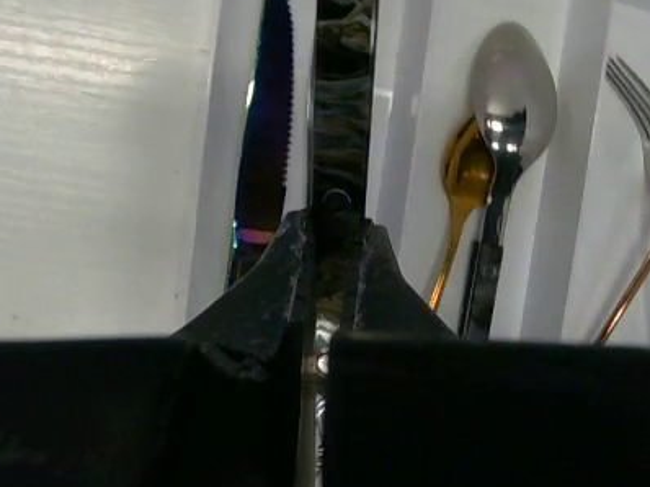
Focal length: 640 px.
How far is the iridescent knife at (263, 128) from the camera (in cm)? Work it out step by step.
Real size: about 1.7 cm
Endpoints: (245, 127), (289, 131)
Size in the image = sqrt((289 - 245)^2 + (131 - 127)^2) = 44 px
Distance = focal length * real size / size in the image = 640 * 1.7 / 44 = 24.7 cm
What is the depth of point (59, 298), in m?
0.245
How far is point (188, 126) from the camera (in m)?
0.252
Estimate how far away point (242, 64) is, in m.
0.253
